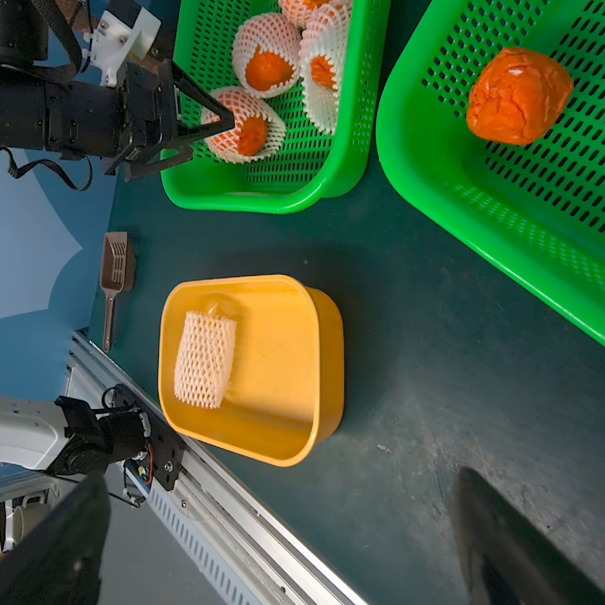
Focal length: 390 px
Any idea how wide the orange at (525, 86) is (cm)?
5.7
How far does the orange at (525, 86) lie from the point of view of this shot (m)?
0.254
